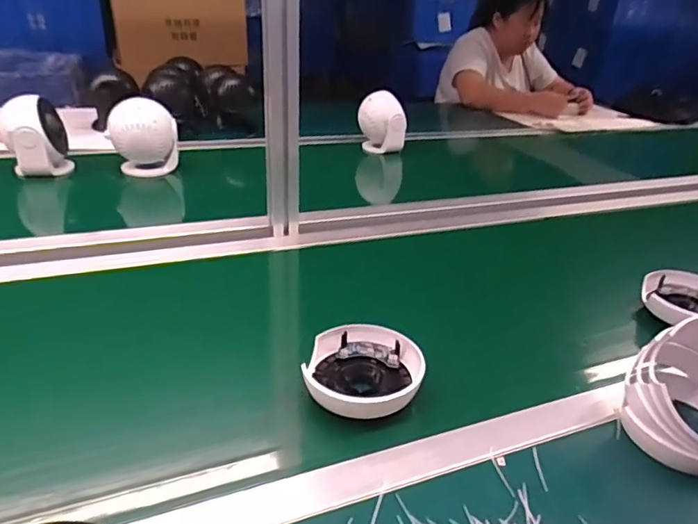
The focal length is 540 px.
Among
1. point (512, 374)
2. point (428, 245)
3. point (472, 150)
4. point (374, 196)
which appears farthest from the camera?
point (472, 150)

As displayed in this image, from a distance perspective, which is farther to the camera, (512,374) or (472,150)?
(472,150)

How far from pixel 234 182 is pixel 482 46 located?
1.086 m

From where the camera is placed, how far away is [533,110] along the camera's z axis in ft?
5.750

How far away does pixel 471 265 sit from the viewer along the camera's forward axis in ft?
3.007

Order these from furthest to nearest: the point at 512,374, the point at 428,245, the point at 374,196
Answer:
the point at 374,196 → the point at 428,245 → the point at 512,374

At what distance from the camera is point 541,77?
2.000 m

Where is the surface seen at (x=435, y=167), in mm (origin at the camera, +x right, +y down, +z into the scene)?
(341, -372, 2112)

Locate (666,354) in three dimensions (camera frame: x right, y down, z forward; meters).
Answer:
(0.333, 0.097, 0.544)

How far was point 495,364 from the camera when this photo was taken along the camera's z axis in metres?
0.855

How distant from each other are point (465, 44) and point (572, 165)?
0.757 m

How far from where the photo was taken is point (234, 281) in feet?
3.413

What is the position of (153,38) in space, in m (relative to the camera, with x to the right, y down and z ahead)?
(-0.871, -1.003, 2.491)

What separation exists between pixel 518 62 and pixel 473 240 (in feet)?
4.418

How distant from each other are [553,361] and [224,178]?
922 mm

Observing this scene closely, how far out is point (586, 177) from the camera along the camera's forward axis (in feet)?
4.627

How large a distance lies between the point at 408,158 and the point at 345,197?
382 millimetres

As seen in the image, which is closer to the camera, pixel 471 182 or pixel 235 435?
pixel 235 435

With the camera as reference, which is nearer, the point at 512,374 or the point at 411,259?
the point at 512,374

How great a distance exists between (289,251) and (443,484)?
0.518 meters

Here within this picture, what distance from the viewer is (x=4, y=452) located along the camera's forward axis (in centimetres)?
93.1

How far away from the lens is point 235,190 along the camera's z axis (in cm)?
139.6

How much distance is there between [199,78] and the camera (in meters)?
1.442
